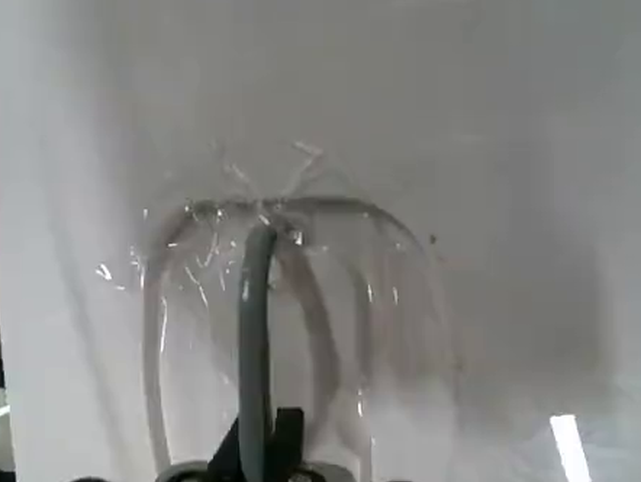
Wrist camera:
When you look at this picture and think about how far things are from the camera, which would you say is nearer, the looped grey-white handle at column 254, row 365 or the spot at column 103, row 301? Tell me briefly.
Closer: the looped grey-white handle at column 254, row 365
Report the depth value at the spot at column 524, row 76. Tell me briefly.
Maybe 5.9 inches.
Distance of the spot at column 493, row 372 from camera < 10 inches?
Yes
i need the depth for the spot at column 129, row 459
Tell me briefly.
I'd estimate 7.9 inches.
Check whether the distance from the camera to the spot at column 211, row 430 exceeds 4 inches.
Yes
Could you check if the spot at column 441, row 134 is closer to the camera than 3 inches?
No
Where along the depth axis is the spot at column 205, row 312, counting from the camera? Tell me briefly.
Roughly 7.3 inches.
